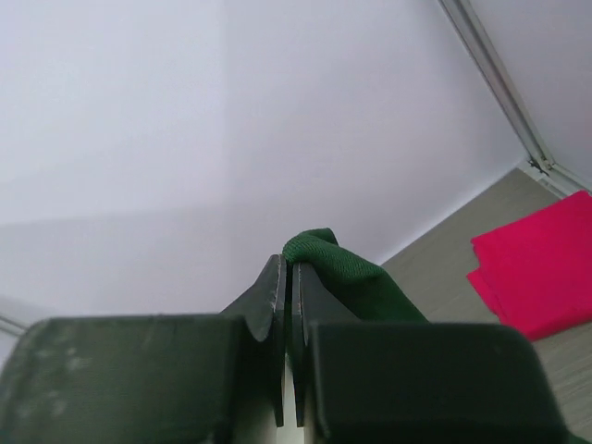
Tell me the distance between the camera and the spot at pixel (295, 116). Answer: 0.695 m.
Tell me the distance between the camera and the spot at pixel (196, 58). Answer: 0.615 m.
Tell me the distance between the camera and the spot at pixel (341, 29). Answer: 0.618 m.
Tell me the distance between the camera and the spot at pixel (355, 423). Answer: 0.029 m.
